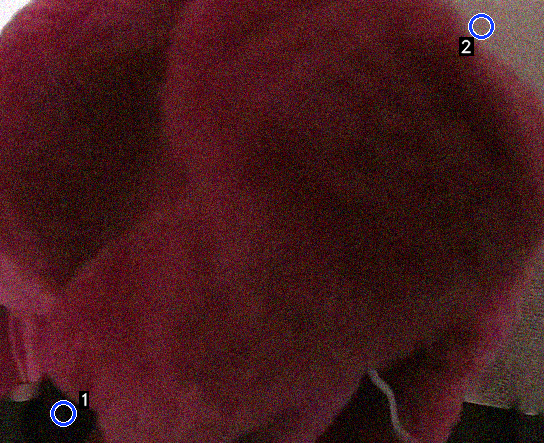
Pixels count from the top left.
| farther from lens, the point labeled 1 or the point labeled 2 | the point labeled 2 |
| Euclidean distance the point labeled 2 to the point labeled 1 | 15.9 cm |
